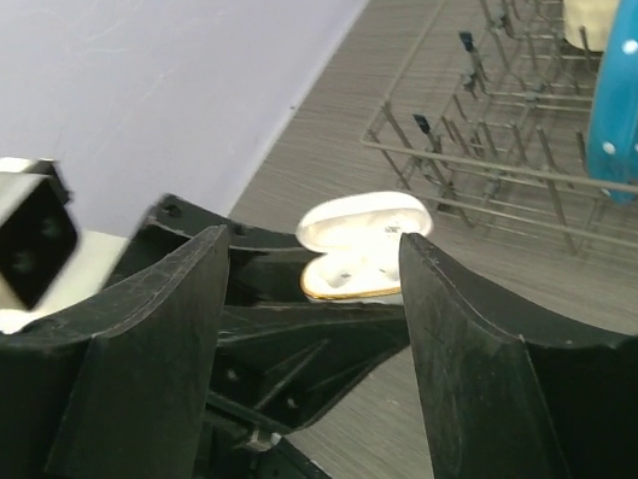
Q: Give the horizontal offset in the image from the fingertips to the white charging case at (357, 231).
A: right 1.7cm
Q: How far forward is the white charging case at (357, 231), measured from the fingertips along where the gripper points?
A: 2.3cm
